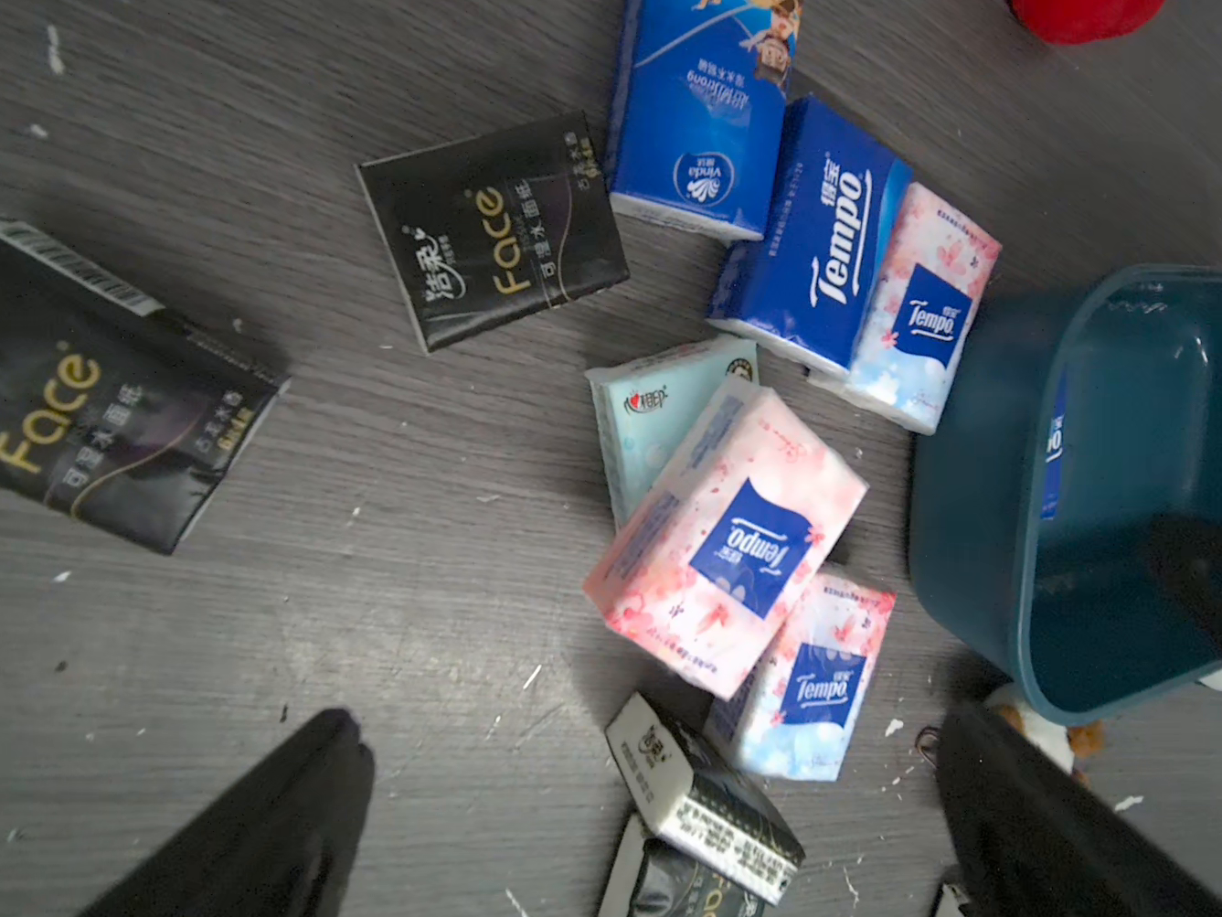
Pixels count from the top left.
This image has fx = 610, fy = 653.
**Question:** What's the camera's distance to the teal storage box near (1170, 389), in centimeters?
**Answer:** 33.2 centimeters.

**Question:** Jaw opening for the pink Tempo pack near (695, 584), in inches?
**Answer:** 2.8 inches.

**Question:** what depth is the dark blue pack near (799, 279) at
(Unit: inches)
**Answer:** 7.8 inches.

